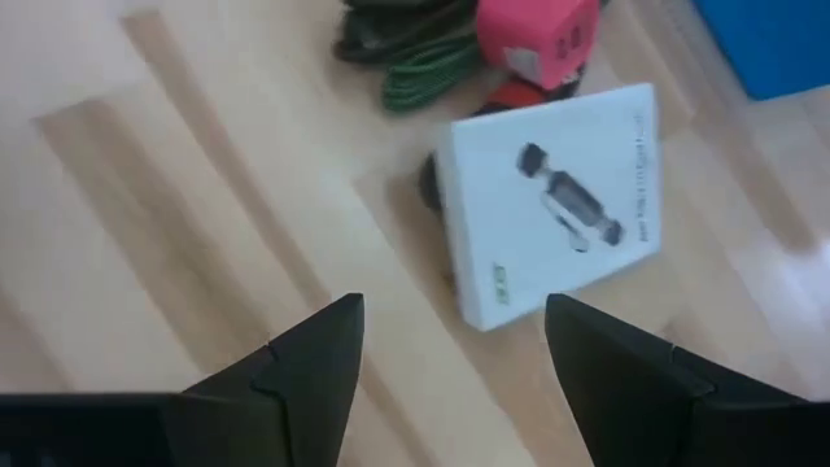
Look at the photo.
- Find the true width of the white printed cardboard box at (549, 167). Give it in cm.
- roughly 8.2 cm
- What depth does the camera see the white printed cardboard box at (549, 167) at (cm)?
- roughly 17.5 cm
